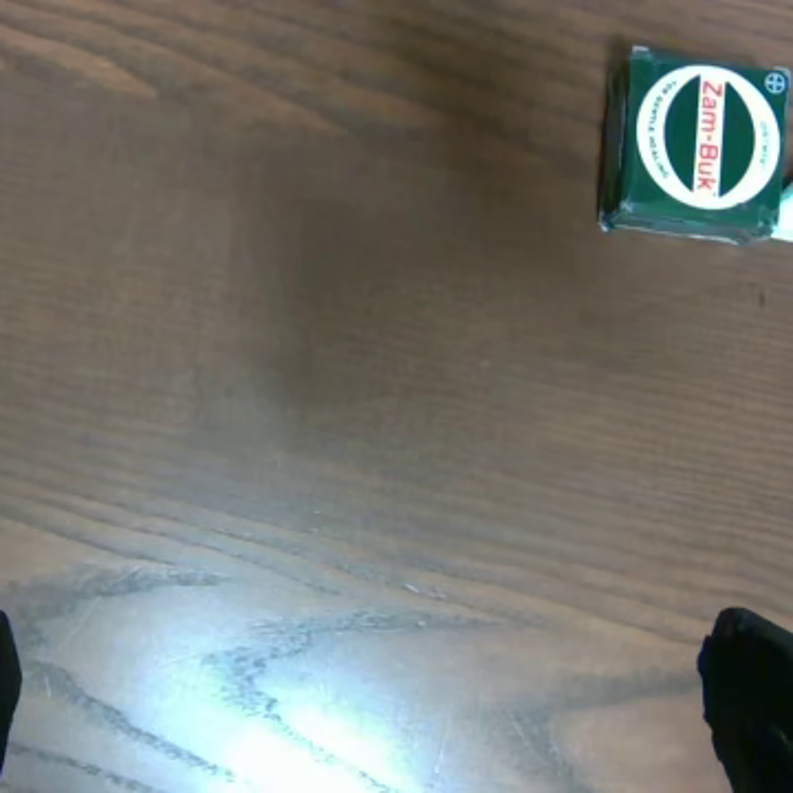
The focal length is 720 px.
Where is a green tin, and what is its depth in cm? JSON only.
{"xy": [692, 155], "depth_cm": 26.5}
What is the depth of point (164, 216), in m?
0.285
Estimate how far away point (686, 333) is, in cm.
28.6
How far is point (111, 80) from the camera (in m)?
0.289
